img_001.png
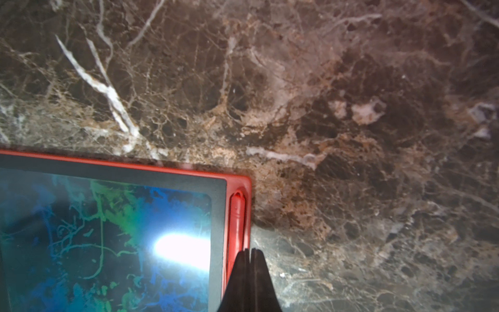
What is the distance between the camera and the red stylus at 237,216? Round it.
11cm
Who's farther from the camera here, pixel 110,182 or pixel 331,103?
Pixel 110,182
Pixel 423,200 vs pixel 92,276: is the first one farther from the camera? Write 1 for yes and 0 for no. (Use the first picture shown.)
0
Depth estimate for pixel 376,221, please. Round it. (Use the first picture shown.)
10cm
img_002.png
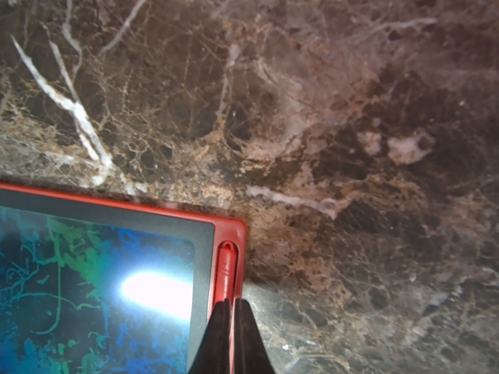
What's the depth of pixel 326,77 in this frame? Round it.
9cm
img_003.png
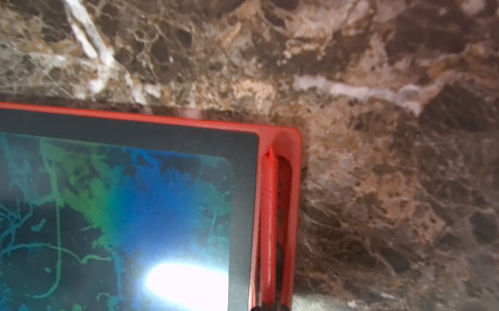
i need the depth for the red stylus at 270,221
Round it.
9cm
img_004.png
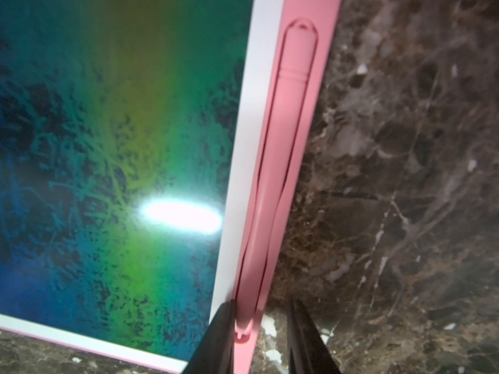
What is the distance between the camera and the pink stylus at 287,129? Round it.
7cm
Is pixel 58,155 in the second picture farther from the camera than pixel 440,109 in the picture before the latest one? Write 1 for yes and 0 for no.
1
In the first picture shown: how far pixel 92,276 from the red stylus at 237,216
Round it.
12cm
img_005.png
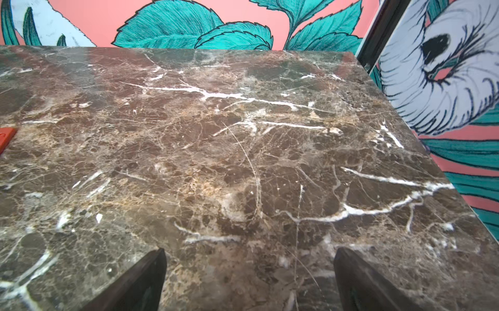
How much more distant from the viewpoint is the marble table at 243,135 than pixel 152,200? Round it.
5cm
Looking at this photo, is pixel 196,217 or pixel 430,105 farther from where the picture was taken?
Pixel 430,105
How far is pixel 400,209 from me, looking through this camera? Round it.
17cm
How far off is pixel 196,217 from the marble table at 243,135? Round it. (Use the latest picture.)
11cm
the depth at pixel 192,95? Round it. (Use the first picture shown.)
11cm
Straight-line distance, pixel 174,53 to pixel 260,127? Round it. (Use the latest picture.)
24cm
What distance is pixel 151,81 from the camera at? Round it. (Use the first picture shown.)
11cm
